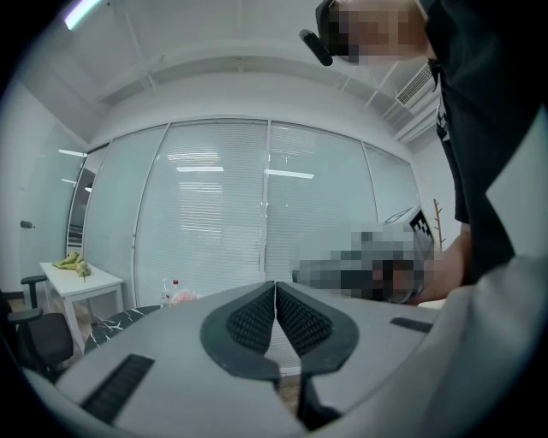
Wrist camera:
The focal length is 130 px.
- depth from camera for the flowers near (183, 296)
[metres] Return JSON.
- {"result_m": 0.399}
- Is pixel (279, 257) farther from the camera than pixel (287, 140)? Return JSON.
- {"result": false}
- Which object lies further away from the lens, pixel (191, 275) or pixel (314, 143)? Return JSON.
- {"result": "pixel (314, 143)"}
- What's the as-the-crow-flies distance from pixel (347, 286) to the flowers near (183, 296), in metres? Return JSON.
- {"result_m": 0.568}
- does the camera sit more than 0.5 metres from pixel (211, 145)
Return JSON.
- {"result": true}
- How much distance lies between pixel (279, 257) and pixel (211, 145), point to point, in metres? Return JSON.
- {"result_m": 1.141}
